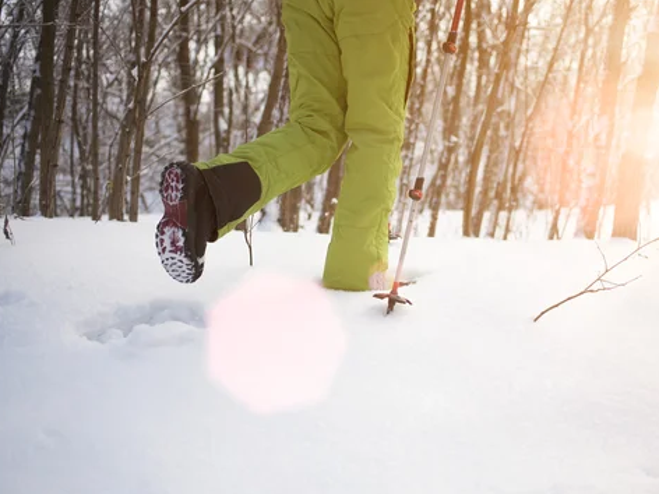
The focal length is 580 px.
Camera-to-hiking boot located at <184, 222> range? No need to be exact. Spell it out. one hundred twenty-five centimetres
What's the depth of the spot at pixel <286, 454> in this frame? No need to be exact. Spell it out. ninety-seven centimetres
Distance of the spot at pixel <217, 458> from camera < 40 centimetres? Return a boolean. false
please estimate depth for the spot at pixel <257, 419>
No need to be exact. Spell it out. one hundred four centimetres
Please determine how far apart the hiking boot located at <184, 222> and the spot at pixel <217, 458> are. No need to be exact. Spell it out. fifty-three centimetres
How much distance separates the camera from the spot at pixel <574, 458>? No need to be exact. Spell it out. ninety-eight centimetres
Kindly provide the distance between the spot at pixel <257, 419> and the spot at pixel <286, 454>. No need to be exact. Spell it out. ten centimetres
